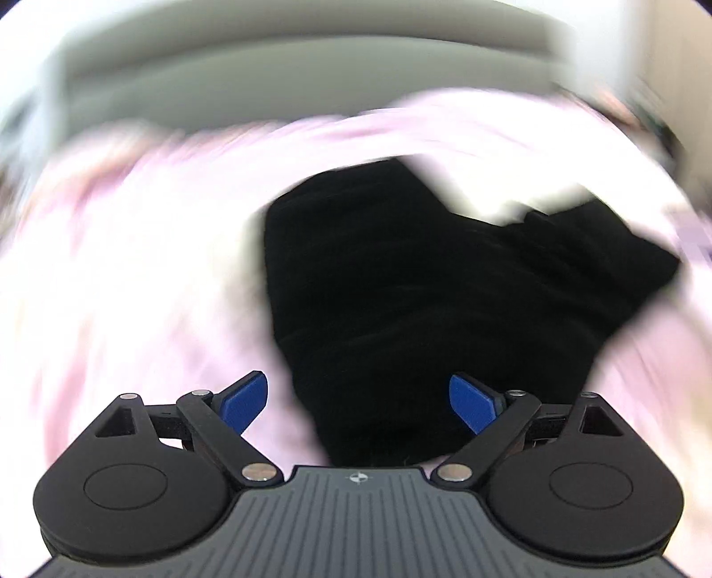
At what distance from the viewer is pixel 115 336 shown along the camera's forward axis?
273 mm

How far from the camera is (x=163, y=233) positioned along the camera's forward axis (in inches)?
15.22

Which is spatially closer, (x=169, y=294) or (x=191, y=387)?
(x=191, y=387)

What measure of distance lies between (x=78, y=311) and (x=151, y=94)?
2.542 ft

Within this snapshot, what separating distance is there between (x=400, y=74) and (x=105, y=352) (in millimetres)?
990

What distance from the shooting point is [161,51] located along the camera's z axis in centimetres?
63.4

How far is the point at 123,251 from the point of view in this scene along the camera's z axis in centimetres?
36.1

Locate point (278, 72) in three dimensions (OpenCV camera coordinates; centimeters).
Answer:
(-22.4, -63.2, 74.8)

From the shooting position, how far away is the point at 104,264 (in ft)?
1.120

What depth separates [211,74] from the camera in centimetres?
70.5

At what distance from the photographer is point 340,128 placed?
0.631 metres

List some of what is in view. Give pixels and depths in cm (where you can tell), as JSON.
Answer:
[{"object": "pink bedspread", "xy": [134, 289], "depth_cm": 31.6}, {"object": "black pants", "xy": [427, 285]}]

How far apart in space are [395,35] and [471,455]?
1118mm

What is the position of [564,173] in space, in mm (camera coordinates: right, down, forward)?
(438, -272, 578)

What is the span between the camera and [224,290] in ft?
1.070

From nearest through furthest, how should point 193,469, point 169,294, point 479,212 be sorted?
point 193,469 → point 169,294 → point 479,212

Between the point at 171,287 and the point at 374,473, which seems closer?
the point at 374,473

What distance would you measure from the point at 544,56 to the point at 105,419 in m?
1.523
